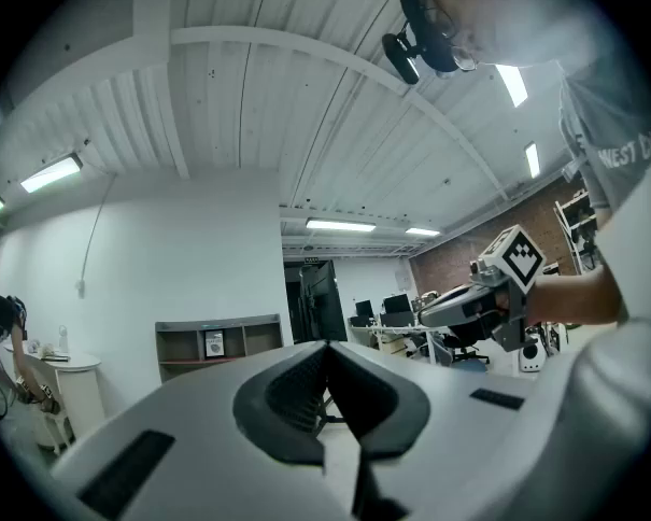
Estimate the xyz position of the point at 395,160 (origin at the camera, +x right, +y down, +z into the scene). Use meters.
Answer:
(0.910, -1.300, 1.842)

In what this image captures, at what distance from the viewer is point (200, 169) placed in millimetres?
1331

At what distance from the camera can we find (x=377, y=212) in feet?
10.045

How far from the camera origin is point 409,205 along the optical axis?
292.6cm

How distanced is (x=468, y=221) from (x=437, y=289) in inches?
88.08

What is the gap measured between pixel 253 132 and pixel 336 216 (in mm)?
1868

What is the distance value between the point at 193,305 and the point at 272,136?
1.630 meters

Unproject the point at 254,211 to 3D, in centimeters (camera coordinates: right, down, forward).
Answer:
(-66.3, -46.1, 142.0)

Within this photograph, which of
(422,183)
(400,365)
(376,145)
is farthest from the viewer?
(422,183)

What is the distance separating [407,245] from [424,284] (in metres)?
1.557

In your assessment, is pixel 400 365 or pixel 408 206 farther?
pixel 408 206

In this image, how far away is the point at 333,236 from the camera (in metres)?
3.422

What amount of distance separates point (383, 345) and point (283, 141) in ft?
11.915

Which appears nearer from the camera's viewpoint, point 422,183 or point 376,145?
point 376,145

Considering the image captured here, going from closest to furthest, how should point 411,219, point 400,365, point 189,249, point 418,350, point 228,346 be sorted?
point 400,365, point 228,346, point 189,249, point 418,350, point 411,219

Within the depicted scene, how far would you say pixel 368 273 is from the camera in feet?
15.111

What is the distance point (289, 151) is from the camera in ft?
4.981

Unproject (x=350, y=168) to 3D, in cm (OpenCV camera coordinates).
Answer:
(31.4, -117.0, 190.0)

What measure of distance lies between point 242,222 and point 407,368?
1.539 metres

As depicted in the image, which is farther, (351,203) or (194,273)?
(351,203)

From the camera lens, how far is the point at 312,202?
2.450 meters

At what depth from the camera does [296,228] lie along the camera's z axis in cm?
292.6

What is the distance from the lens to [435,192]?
100.82 inches
